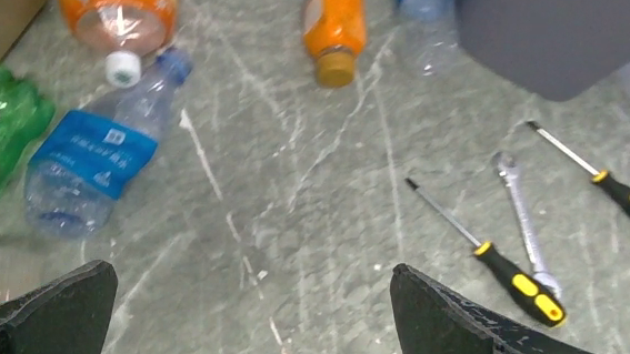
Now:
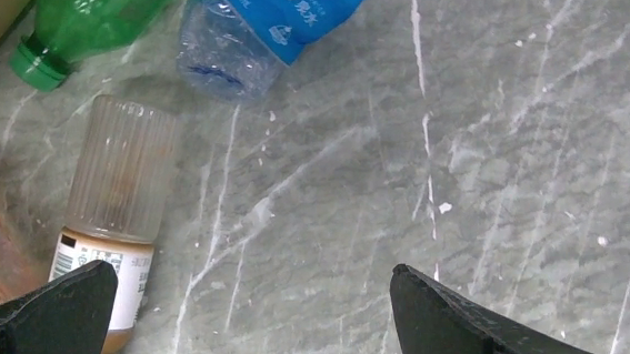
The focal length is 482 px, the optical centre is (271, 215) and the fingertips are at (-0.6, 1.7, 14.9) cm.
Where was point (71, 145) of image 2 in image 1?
out of view
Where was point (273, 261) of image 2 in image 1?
[141, 353]
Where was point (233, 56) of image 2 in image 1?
[71, 200]
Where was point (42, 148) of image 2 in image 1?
out of view
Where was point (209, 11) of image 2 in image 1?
[45, 174]
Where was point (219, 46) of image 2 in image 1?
[58, 196]
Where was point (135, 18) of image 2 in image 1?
out of view
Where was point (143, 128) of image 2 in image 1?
[7, 267]
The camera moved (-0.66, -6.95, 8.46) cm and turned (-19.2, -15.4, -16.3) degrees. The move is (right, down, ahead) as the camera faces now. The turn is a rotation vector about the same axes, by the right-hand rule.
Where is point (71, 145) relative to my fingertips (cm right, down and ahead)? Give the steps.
In image 1: out of view, so can't triangulate
Depth by eye ≈ 30.5 cm
Right of the camera = (x - centre x) * depth / focal length = (71 - 271) * 30.5 / 482 = -12.7 cm
Down from the camera = (y - centre y) * depth / focal length = (145 - 215) * 30.5 / 482 = -4.4 cm
From the fingertips = (right, down, depth) - fingertips = (-12.7, -4.4, 30.5) - (-0.6, 1.7, 14.9) = (-12.1, -6.1, 15.6) cm
Would closing now pinch that exact spot? no
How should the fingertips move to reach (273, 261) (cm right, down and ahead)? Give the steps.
In image 1: (141, 353)
Lens distortion: small
Without the rotation = (141, 353) rotated by (19.2, 15.4, 16.3) degrees = (266, 166)
Disparity in y = 166 - 261 = -95 px
Pixels from centre = 166 - 215 = -49 px
Depth = (focal length * move down - pixels from centre * move ahead) / disparity = (482 * (-6.95) - (-49) * 8.46) / (-95) = (-3349.9 - (-414.54)) / (-95) = -2935.36 / (-95) = 30.9 cm
Right of the camera = (x - centre x) * depth / focal length = (273 - 271) * 30.9 / 482 = 0.1 cm
Down from the camera = (y - centre y) * depth / focal length = (261 - 215) * 30.9 / 482 = 2.9 cm
From the fingertips = (right, down, depth) - fingertips = (0.1, 2.9, 30.9) - (-0.6, 1.7, 14.9) = (0.7, 1.2, 16.0) cm
Would closing now pinch that exact spot? no
